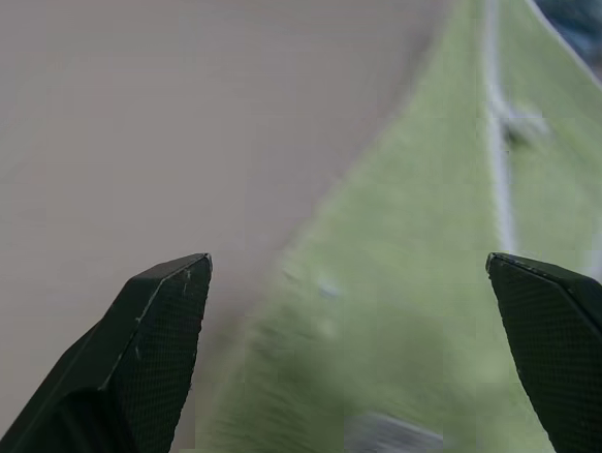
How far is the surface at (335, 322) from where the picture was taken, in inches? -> About 6.3 in from the camera.
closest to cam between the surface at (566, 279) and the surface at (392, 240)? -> The nearer one is the surface at (566, 279).
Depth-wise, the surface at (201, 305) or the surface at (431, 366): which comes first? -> Looks like the surface at (201, 305).
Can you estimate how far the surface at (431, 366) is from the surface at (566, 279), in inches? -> Approximately 3.2 in.
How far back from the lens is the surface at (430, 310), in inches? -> Close to 6.5 in.
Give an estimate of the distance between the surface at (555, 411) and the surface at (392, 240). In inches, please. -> 5.0 in or so.
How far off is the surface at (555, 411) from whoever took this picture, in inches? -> Somewhere near 2.9 in.
